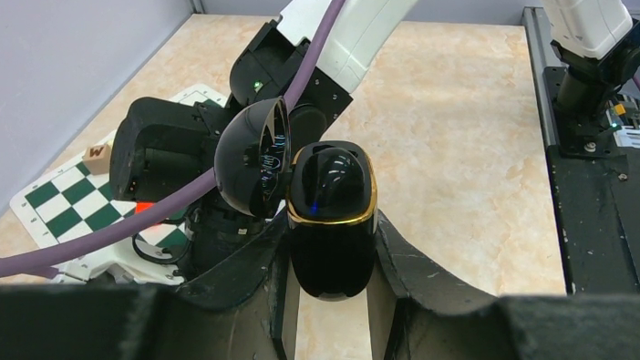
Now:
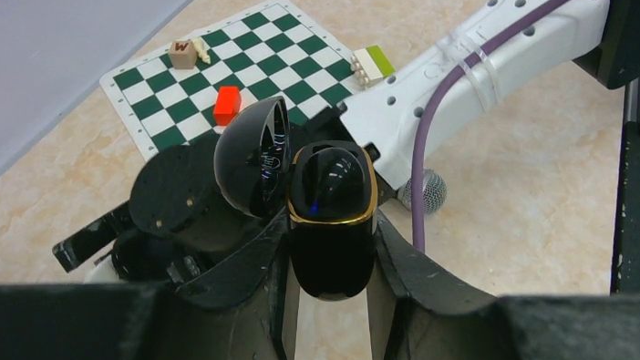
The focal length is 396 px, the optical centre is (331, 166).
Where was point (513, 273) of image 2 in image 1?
hidden
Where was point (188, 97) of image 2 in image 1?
[108, 202]
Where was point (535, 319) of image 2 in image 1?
on the gripper
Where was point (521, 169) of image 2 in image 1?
[459, 214]
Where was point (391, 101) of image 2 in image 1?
hidden
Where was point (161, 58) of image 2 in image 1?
[78, 167]
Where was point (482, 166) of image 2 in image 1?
[421, 218]
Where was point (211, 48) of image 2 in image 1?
hidden
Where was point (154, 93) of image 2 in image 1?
[71, 205]
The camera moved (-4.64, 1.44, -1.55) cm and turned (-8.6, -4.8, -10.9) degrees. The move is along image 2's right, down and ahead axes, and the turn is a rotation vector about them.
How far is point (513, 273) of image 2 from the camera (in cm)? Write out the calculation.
In image 1: hidden, so can't triangulate
Depth by eye ≈ 40.8 cm
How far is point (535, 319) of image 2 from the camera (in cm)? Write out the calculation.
In image 1: it moves with the camera, so can't triangulate
Depth by eye ≈ 3.2 cm
